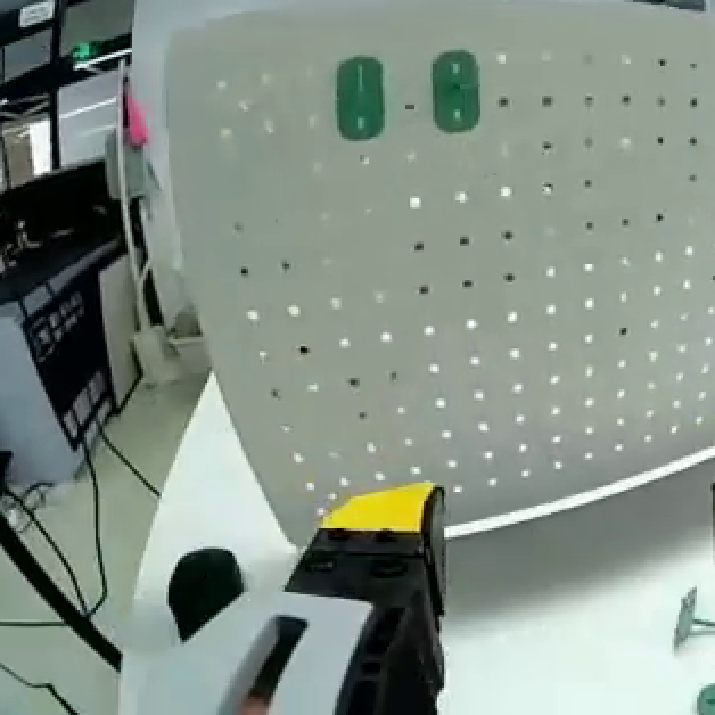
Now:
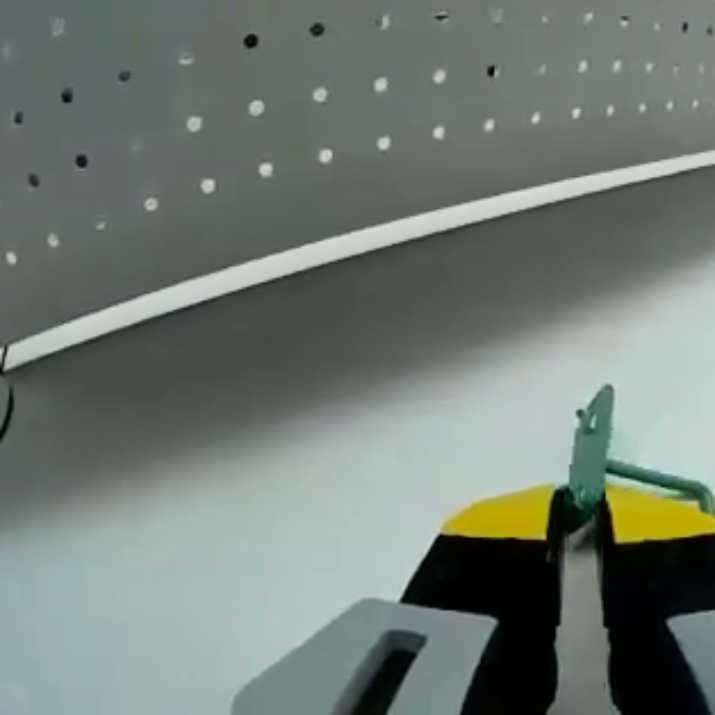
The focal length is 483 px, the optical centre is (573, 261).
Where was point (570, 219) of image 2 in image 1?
[695, 482]
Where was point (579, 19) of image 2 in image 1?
[701, 372]
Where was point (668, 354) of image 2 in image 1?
out of view
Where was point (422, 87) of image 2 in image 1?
[612, 429]
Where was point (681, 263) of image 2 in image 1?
out of view
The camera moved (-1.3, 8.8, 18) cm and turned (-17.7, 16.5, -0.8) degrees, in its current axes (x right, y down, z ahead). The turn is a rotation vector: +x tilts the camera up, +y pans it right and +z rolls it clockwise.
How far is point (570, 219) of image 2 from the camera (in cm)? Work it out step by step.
Same point in image 1: (695, 482)
Lens distortion: too large to triangulate
Depth: about 25.4 cm
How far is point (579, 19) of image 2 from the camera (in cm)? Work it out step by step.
Same point in image 1: (701, 372)
Lens distortion: too large to triangulate
Depth: about 21.5 cm
